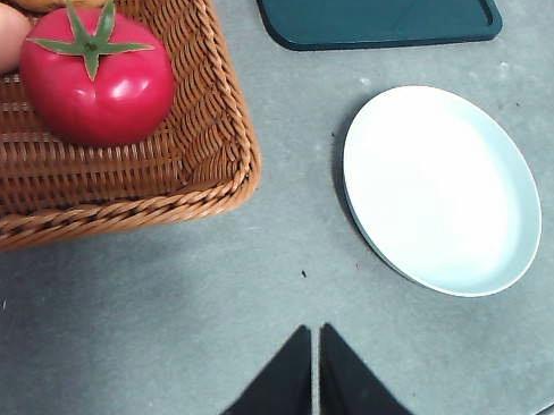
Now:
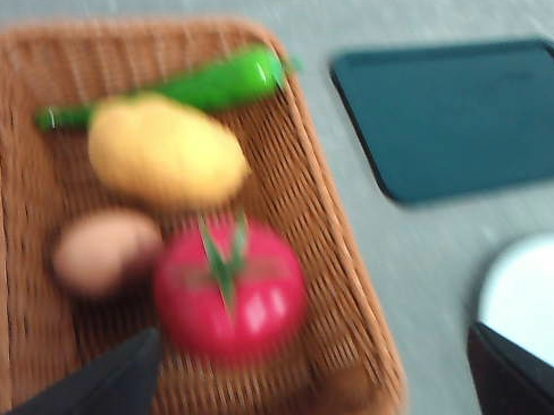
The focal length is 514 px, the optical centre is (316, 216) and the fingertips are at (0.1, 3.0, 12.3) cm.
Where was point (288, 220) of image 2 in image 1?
[166, 31]
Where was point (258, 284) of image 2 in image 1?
[122, 62]
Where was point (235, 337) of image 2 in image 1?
[98, 105]
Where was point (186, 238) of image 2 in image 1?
[53, 16]
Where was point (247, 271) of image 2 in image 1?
[111, 49]
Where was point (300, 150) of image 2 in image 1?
out of view
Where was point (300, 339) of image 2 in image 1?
[173, 140]
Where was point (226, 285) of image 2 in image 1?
[90, 59]
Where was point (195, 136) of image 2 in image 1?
out of view
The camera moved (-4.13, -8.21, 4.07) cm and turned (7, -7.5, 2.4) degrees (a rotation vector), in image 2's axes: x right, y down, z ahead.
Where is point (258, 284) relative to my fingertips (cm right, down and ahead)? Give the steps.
Match in image 1: (122, 62)
Lens distortion: small
With the camera's turn undone = (122, 62) rotated by (-7, 7.5, -2.4) degrees = (195, 139)
Disparity in y = 139 - 284 = -145 px
Pixels from centre = 139 - 216 = -77 px
Depth = (focal length * move down - pixels from centre * move ahead) / disparity = (514 * (-8.21) - (-77) * 4.07) / (-145) = (-4219.94 - (-313.39)) / (-145) = -3906.55 / (-145) = 26.9 cm
Right of the camera = (x - centre x) * depth / focal length = (258 - 316) * 26.9 / 514 = -3.0 cm
Down from the camera = (y - centre y) * depth / focal length = (284 - 216) * 26.9 / 514 = 3.6 cm
From the fingertips = (right, down, depth) - fingertips = (-3.0, 3.6, 26.9) - (0.1, 3.0, 12.3) = (-3.1, 0.6, 14.6) cm
Between the fingers? no
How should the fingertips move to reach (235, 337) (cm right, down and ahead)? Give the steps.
Match in image 1: (98, 105)
Lens distortion: small
With the camera's turn undone = (98, 105) rotated by (-7, 7.5, -2.4) degrees = (174, 180)
Disparity in y = 180 - 337 = -157 px
Pixels from centre = 180 - 216 = -36 px
Depth = (focal length * move down - pixels from centre * move ahead) / disparity = (514 * (-8.21) - (-36) * 4.07) / (-157) = (-4219.94 - (-146.52)) / (-157) = -4073.42 / (-157) = 25.9 cm
Right of the camera = (x - centre x) * depth / focal length = (235 - 316) * 25.9 / 514 = -4.1 cm
Down from the camera = (y - centre y) * depth / focal length = (337 - 216) * 25.9 / 514 = 6.1 cm
From the fingertips = (right, down, depth) - fingertips = (-4.1, 6.1, 25.9) - (0.1, 3.0, 12.3) = (-4.2, 3.1, 13.6) cm
Between the fingers? no
